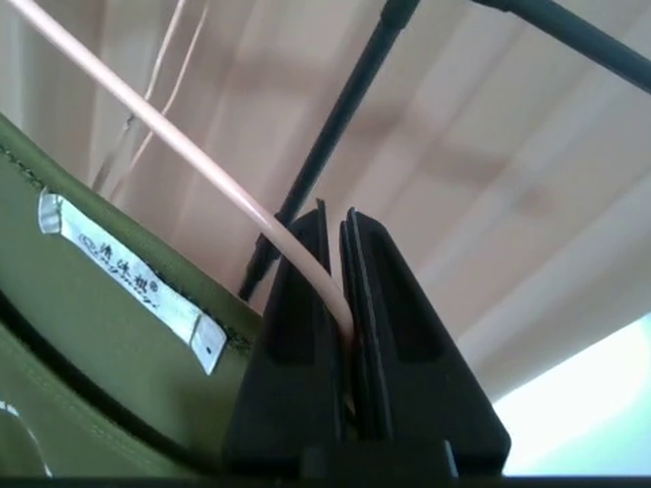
Is the distance from the camera to the spot at pixel 31,67 smaller than the distance from the camera to the spot at pixel 446,252? (Y/N) Y.
Estimate the camera's range to the spot at pixel 400,124. Answer in mm. About 753mm.
depth of the spot at pixel 281,82
Answer in mm. About 689mm.
